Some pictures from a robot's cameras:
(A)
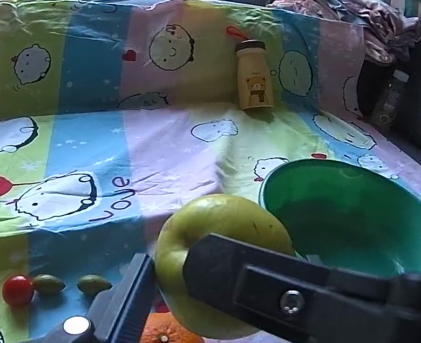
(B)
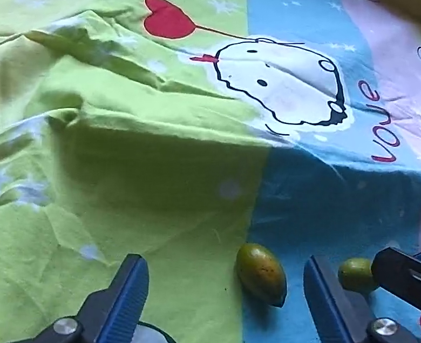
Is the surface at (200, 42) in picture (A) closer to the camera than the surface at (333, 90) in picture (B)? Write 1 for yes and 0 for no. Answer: 0
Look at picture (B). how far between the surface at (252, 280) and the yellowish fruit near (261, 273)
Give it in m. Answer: Approximately 0.005 m.
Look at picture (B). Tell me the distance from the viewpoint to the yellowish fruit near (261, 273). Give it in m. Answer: Approximately 0.136 m.
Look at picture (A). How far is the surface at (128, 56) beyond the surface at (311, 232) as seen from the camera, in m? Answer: Approximately 0.223 m.
